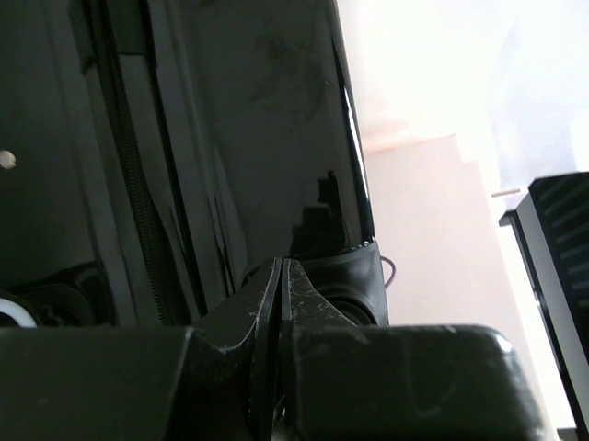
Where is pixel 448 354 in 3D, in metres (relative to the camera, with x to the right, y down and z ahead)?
(0.014, 0.012, 0.032)

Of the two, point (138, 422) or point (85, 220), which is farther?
point (85, 220)

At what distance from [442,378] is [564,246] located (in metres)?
4.18

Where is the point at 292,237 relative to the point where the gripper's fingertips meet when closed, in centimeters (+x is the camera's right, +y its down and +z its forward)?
(0.3, -1.0, 4.3)

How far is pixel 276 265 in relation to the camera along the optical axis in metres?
0.13

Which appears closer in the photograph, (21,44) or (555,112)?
(21,44)

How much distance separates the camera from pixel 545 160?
126.7cm

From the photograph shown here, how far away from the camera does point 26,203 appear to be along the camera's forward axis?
207 mm

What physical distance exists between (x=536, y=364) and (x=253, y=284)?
2.935 ft

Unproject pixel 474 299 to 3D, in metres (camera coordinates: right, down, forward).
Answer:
(0.409, 0.171, 0.824)

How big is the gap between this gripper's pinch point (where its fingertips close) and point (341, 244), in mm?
53

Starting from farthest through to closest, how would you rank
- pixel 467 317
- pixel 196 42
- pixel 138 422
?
1. pixel 467 317
2. pixel 196 42
3. pixel 138 422

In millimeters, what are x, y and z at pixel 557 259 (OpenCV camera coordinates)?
(2475, 322, 3388)

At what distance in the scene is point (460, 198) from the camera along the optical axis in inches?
34.92

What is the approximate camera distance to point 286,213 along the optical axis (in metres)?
0.19

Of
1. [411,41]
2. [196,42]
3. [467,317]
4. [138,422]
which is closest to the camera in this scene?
[138,422]

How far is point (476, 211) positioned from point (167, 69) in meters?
0.86

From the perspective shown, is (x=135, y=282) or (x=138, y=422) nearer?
(x=138, y=422)

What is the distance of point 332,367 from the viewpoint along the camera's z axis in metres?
0.03

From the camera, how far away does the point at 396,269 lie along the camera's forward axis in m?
0.88

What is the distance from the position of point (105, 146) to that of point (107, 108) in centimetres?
1.9

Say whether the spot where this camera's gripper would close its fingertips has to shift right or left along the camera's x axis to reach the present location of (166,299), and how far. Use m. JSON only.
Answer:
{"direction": "left", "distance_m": 0.063}

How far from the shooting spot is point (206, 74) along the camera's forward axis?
18.4 cm

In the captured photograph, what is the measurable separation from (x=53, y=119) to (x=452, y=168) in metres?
0.89

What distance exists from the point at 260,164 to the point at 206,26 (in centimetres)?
7.6

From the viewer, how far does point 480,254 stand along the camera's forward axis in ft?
2.78

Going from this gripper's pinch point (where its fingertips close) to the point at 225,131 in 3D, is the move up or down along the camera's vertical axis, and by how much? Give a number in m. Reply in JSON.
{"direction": "up", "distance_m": 0.065}
